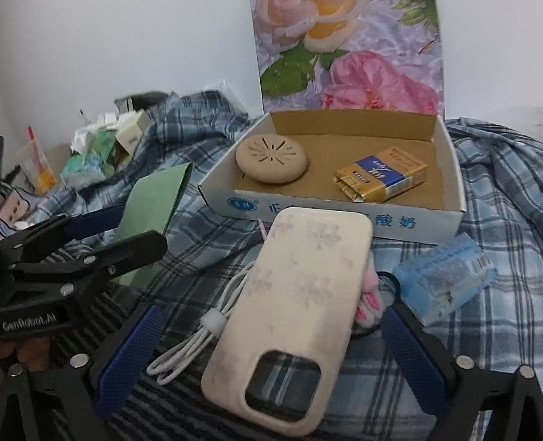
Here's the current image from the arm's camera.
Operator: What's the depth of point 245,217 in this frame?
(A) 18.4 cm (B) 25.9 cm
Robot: B
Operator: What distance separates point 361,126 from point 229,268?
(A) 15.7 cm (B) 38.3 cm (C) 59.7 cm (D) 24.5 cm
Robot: D
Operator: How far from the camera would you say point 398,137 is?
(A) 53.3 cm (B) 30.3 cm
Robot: B
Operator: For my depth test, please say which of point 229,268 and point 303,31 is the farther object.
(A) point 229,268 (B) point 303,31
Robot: B
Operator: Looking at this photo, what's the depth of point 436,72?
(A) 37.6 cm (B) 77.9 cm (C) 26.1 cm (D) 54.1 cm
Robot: C
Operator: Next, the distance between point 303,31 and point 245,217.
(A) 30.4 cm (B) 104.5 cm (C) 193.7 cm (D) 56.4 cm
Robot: A
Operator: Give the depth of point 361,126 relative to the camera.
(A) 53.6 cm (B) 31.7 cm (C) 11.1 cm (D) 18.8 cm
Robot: B
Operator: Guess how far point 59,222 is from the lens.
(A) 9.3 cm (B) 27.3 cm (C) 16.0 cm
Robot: C
